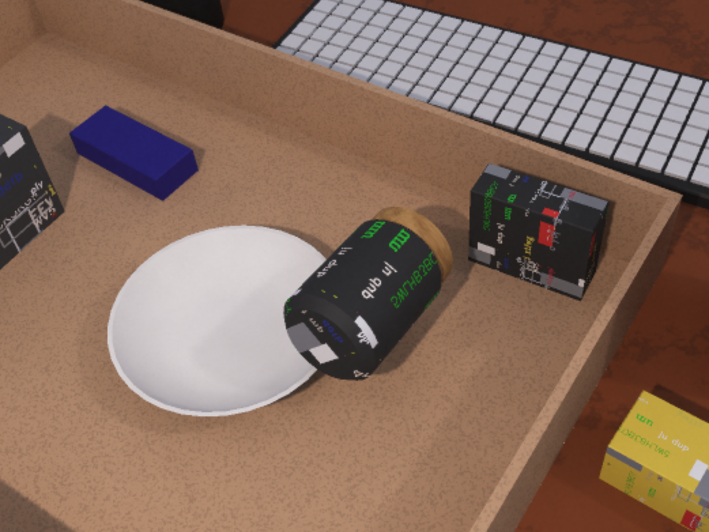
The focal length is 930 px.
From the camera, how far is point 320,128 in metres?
0.732

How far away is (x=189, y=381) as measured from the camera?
598 millimetres

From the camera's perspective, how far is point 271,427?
1.893 ft

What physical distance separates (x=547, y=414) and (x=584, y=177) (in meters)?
0.188

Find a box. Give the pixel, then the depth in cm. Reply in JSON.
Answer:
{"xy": [535, 230], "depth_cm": 59.3}

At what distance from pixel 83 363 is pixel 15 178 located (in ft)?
0.477

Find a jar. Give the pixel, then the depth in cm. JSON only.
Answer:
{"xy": [368, 293], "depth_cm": 52.5}

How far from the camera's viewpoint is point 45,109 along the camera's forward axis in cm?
79.5

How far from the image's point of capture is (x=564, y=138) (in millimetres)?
707

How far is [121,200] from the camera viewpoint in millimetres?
717

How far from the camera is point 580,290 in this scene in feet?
2.009

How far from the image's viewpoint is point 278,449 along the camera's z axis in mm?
567

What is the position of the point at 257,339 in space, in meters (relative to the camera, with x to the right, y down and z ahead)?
(-0.064, 0.049, 0.617)

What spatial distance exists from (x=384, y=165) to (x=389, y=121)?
1.90 inches

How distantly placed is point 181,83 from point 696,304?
457 millimetres

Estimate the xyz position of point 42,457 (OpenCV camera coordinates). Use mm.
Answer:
(-193, 119, 576)
